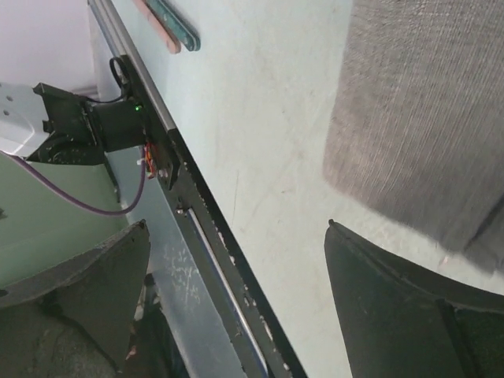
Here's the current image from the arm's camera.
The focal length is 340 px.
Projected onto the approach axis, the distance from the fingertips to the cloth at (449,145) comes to 0.011 m.
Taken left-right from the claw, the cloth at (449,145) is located 0.080 m right.
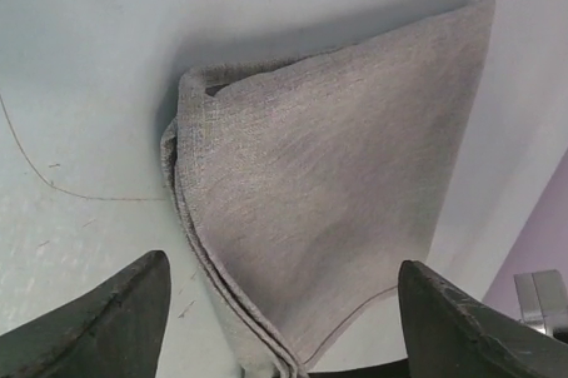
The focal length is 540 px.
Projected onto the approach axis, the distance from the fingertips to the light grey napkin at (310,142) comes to 0.106 m.
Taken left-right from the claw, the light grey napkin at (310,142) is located 0.012 m right.
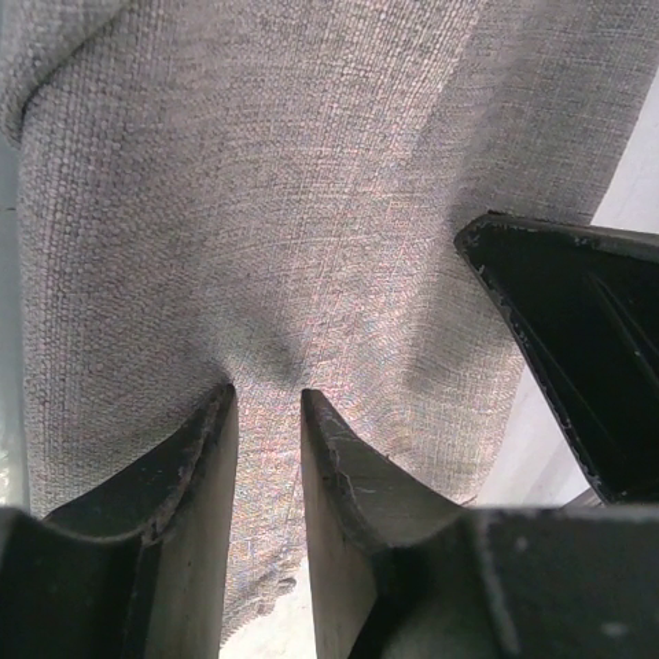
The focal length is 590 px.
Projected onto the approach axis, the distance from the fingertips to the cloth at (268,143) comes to 0.019 m.
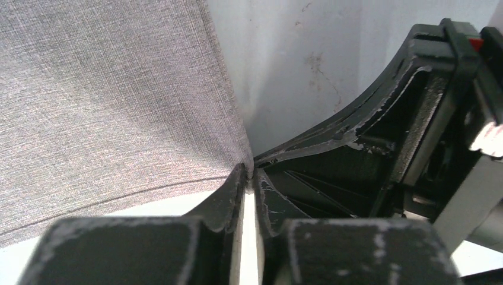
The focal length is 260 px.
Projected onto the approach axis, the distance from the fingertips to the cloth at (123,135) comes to 0.018 m.
